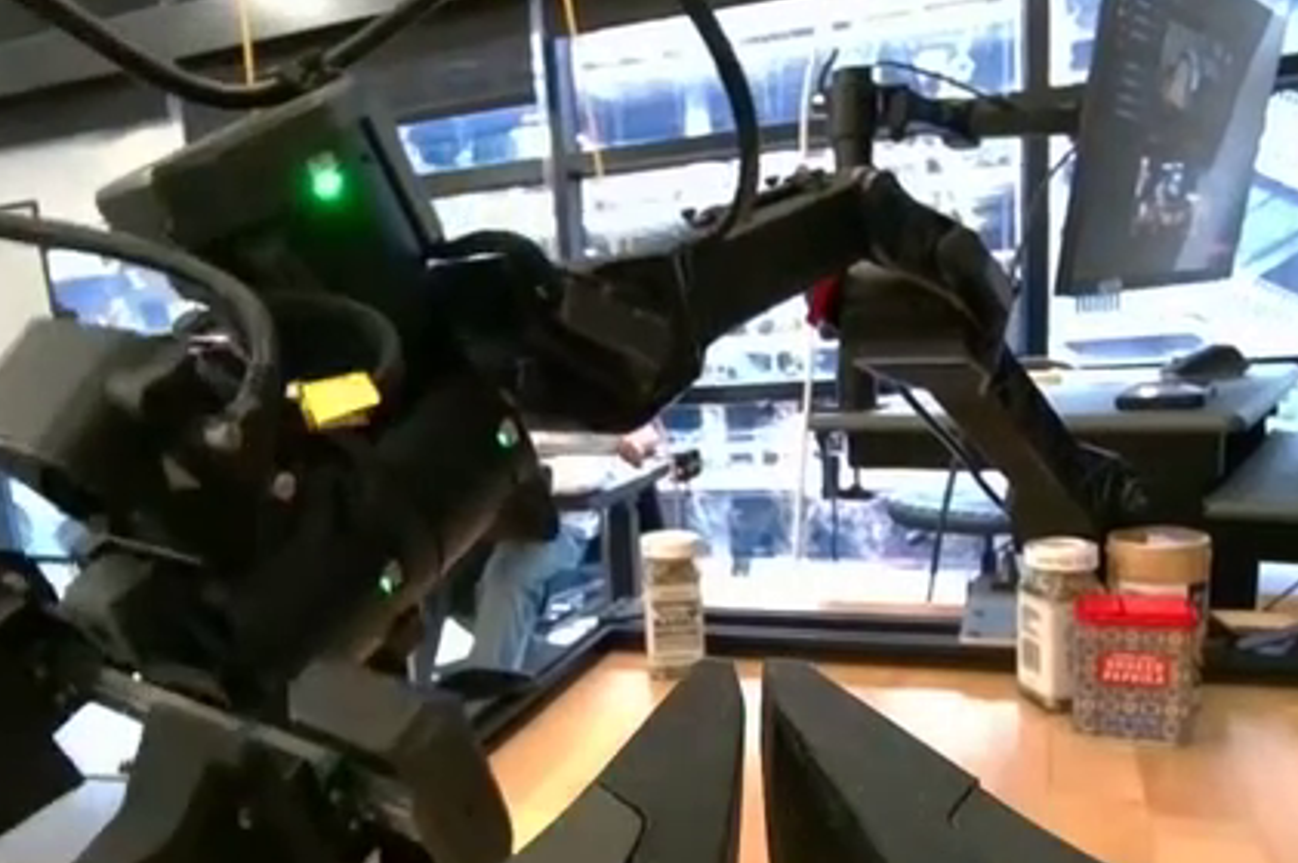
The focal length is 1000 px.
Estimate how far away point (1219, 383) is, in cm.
113.1
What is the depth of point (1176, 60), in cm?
109.0
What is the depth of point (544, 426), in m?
0.324
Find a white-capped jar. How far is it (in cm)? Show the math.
Pixel: (1065, 556)
Opposite edges: (1059, 537), (1059, 710)
Apparent span = 710 - 537 = 173 px
Real span: about 11.2 cm
Distance = focal length * real span / apparent span = 1000 * 11.2 / 173 = 64.7 cm
